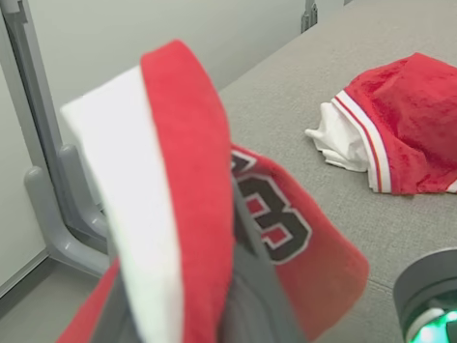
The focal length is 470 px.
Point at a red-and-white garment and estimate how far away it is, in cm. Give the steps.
Pixel: (429, 126)
Edge pixels: (419, 53), (419, 193)
Size in the image = 193 − 53 = 140 px
Actual size ≈ 14.3 cm
Depth = focal length × actual size / size in the image = 470 × 14.3 / 140 = 48.0 cm
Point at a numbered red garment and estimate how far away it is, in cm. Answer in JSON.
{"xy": [187, 135], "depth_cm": 8.1}
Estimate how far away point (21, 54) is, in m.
0.728
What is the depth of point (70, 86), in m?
0.823
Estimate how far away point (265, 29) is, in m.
1.389
